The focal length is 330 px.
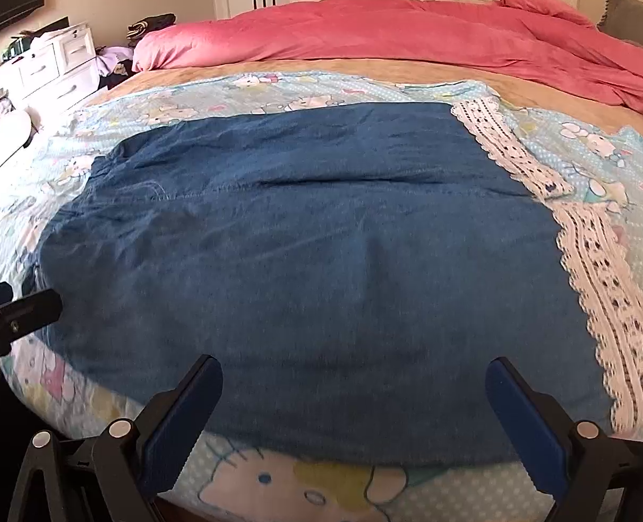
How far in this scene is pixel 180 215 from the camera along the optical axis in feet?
0.798

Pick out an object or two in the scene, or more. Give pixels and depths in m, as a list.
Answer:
- pink duvet (410, 32): 0.610 m

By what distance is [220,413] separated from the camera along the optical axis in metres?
0.141

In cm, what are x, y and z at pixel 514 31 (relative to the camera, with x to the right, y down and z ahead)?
(59.7, -76.2, 71.9)

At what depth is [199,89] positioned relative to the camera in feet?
1.765

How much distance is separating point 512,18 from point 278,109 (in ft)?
3.075

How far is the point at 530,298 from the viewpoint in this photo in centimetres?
16.6

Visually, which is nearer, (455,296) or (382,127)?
(455,296)

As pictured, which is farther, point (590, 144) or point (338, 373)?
point (590, 144)

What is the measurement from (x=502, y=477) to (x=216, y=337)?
165 mm

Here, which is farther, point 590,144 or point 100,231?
point 590,144

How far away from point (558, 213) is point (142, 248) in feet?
1.062

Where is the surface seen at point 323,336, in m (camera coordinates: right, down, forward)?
(0.001, 0.039, 0.165)

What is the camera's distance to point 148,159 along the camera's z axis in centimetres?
30.2

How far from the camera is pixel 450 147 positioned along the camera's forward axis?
316 millimetres

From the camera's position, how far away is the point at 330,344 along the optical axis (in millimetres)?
161

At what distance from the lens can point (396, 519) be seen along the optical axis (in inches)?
4.51

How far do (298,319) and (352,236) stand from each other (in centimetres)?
7.0
